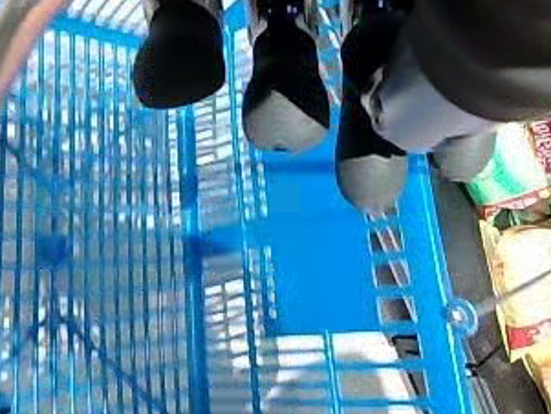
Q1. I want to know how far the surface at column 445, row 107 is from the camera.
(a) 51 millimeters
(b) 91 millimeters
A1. b

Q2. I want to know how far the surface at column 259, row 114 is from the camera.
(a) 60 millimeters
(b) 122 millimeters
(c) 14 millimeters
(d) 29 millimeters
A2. b

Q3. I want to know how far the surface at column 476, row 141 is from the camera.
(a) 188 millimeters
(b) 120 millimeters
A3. b

